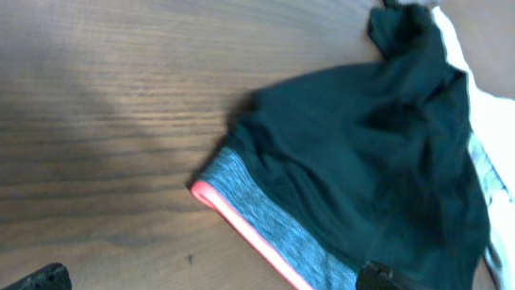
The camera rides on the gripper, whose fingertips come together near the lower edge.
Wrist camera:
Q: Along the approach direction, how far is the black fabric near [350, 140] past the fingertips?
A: About 22.6 cm
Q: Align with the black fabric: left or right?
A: Right
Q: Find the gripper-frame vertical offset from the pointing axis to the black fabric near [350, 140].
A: 3.8 cm down
